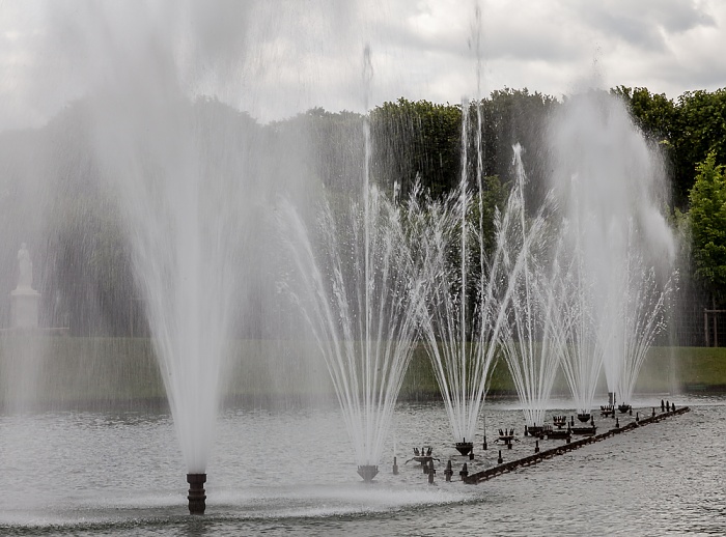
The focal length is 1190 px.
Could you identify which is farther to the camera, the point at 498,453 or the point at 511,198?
the point at 511,198

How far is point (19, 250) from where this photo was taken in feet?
197

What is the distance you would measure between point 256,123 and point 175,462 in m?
6.78

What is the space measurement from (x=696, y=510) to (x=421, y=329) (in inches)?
1652

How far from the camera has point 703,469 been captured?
68.5 feet

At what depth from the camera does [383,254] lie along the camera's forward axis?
205ft

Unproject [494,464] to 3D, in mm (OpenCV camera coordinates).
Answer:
(2317, 3471, 20953)

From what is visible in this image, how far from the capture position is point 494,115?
255 ft

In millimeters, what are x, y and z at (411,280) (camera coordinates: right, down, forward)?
(2141, 530, 52688)

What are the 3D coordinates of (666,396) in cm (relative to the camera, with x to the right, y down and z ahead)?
(1172, 495, 4584)

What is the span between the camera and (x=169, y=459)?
76.0 ft

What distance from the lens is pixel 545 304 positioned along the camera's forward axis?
5166 centimetres

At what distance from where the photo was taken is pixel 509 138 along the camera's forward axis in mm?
75500

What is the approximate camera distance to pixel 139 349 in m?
51.1

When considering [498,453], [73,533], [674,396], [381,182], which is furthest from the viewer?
[381,182]

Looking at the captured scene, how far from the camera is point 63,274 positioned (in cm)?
6278

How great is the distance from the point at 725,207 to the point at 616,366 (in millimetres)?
25487

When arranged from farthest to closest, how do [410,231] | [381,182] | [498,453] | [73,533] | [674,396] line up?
[381,182] > [410,231] > [674,396] > [498,453] > [73,533]

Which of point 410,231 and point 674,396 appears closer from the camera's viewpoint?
point 674,396

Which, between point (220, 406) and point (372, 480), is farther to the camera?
point (220, 406)

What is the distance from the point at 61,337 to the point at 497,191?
1000 inches

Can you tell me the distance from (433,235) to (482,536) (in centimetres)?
4278

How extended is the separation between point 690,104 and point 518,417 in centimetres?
4885
